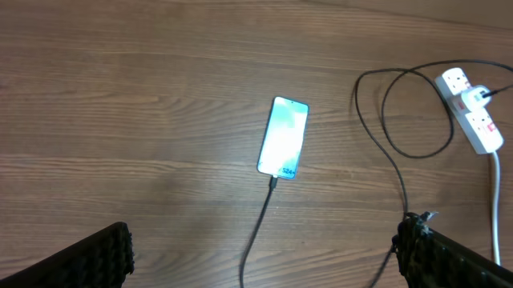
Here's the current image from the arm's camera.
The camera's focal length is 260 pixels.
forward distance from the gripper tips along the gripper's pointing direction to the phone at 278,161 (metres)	0.37
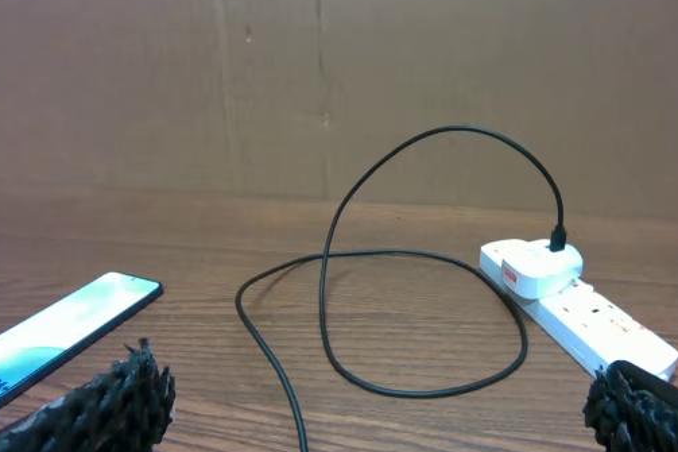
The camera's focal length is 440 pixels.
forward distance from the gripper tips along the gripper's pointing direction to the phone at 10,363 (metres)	0.19
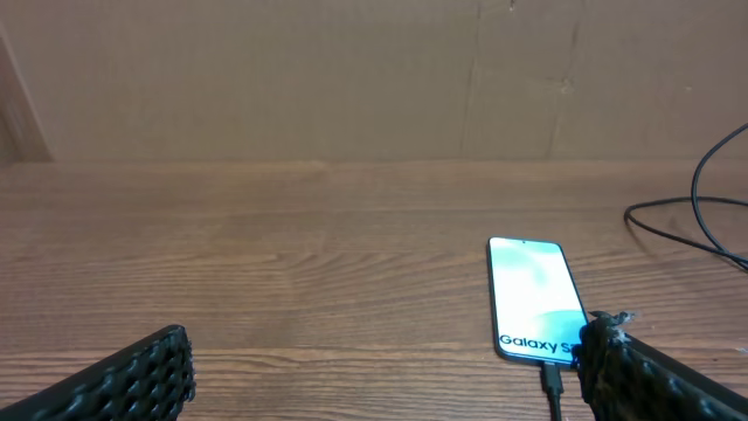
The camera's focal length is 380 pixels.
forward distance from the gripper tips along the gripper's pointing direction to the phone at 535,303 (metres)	0.19
